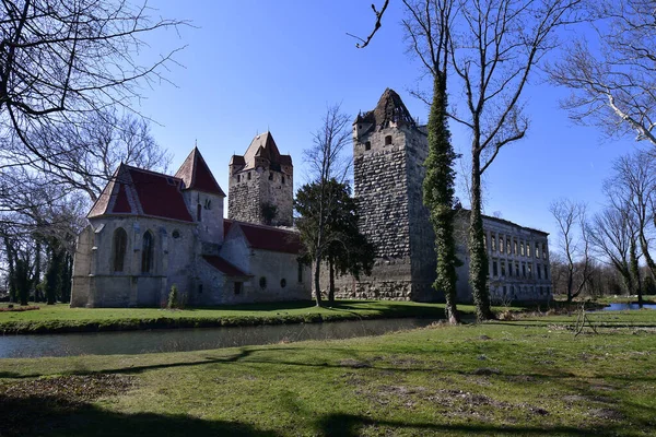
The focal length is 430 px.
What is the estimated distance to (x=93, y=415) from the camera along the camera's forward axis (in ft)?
15.8

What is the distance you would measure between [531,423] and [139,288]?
95.5ft

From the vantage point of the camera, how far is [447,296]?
16.7 metres

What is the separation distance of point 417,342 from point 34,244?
322 inches

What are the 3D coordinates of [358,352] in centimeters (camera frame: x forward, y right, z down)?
(884, 62, 277)

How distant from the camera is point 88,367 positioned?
7695 millimetres

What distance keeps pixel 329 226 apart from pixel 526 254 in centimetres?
3287

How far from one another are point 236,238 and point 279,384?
2997cm

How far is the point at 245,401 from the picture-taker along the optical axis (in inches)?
207

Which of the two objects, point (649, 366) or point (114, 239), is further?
point (114, 239)

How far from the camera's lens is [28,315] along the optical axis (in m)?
20.6

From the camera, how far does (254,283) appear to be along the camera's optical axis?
33969 mm

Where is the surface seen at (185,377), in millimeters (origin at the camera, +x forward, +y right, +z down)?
(6684, -2232, 2489)

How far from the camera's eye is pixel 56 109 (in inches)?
172

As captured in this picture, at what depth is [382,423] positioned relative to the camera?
14.5 feet

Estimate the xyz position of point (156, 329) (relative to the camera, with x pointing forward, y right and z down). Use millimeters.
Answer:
(18875, -7560, 4903)

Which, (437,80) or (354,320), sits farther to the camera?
(354,320)

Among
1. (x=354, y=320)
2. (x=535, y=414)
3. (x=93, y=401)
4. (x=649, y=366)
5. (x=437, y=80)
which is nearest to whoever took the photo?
(x=535, y=414)

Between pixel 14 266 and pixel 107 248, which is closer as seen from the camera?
pixel 14 266

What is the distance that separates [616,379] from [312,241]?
2547 centimetres

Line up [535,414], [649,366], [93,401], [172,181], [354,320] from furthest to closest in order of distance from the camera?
1. [172,181]
2. [354,320]
3. [649,366]
4. [93,401]
5. [535,414]

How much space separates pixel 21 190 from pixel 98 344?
1152cm

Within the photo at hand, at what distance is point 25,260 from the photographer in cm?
591
